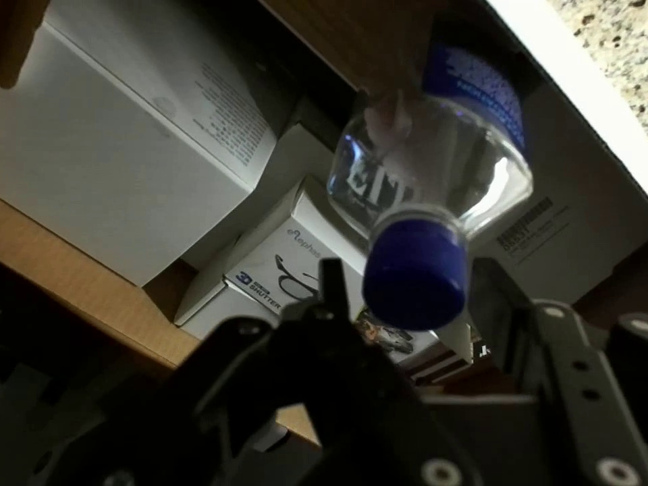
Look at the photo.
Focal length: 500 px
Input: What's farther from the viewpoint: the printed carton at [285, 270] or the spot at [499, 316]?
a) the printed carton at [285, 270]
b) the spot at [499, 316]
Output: a
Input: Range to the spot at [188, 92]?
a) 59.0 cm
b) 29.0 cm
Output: b
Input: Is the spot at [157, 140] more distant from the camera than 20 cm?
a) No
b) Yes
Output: b
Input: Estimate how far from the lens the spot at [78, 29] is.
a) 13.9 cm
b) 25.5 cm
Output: b
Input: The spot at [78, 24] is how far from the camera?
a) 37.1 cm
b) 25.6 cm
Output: b
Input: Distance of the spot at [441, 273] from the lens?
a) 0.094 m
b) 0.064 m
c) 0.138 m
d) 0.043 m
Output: c
